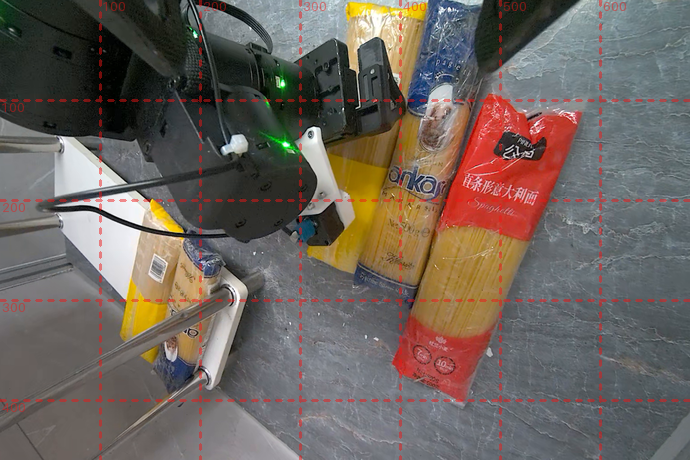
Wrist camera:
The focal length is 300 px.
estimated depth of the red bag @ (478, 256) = 28.2 centimeters
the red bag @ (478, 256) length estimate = 26.6 centimeters
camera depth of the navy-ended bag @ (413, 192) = 29.8 centimeters
